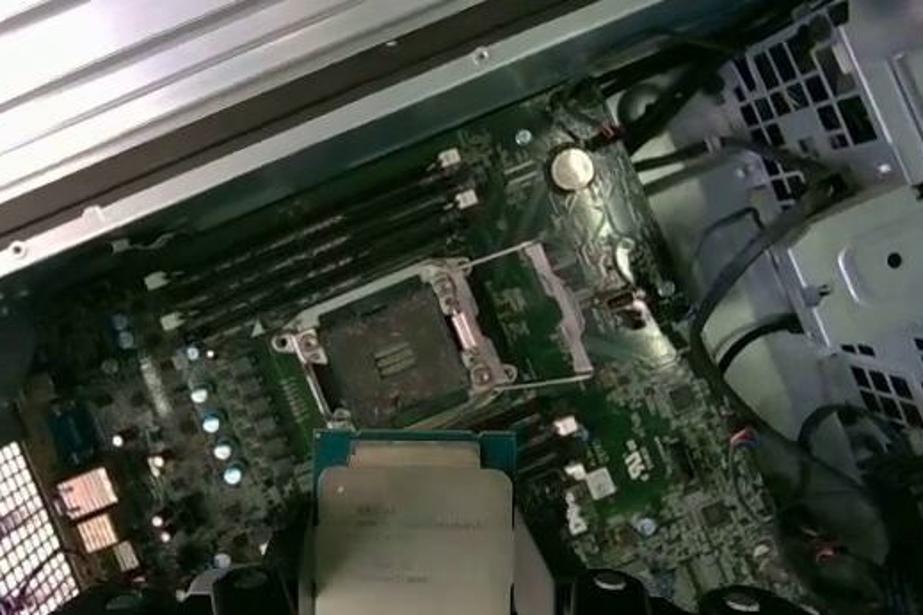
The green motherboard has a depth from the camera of 0.34 m.
